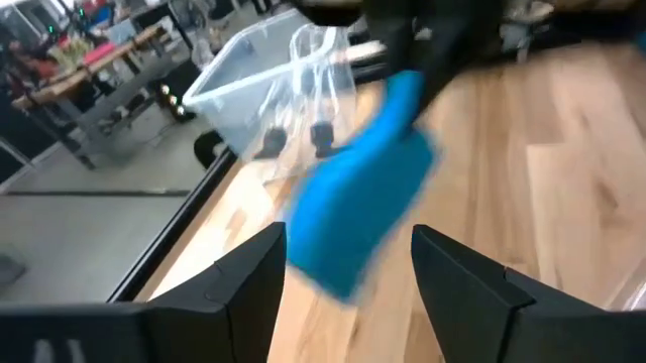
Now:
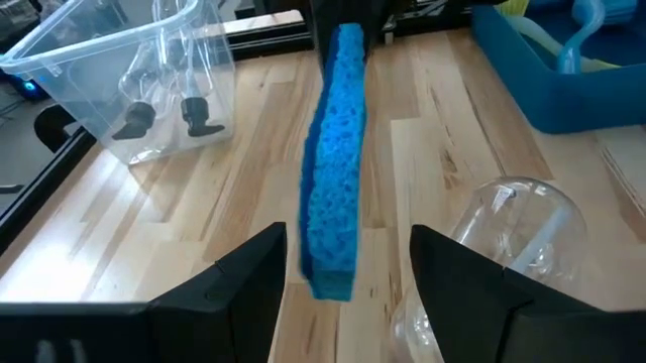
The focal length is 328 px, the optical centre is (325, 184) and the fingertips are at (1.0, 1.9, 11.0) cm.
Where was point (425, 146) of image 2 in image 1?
[572, 177]
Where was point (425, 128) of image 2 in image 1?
[572, 156]
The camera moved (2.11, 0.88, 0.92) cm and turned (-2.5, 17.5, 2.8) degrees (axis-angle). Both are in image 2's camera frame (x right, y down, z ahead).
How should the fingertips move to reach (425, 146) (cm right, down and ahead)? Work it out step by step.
Match in image 1: (572, 177)
Lens distortion: small, but there's too little parallax to triangulate reliably
Estimated depth ≈ 33.1 cm
Right of the camera = (x - centre x) · depth / focal length = (425 - 325) · 33.1 / 328 = 10.1 cm
Down from the camera = (y - centre y) · depth / focal length = (146 - 184) · 33.1 / 328 = -3.8 cm
Offset = (right, down, depth) - fingertips = (10.1, -3.8, 33.1) - (1.0, 1.9, 11.0) = (9.1, -5.7, 22.1) cm
Between the fingers? no
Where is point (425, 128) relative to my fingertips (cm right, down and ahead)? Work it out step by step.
Match in image 1: (572, 156)
Lens distortion: small, but there's too little parallax to triangulate reliably
Estimated depth ≈ 34.8 cm
Right of the camera = (x - centre x) · depth / focal length = (425 - 325) · 34.8 / 328 = 10.6 cm
Down from the camera = (y - centre y) · depth / focal length = (128 - 184) · 34.8 / 328 = -5.9 cm
Offset = (right, down, depth) - fingertips = (10.6, -5.9, 34.8) - (1.0, 1.9, 11.0) = (9.6, -7.8, 23.8) cm
Between the fingers? no
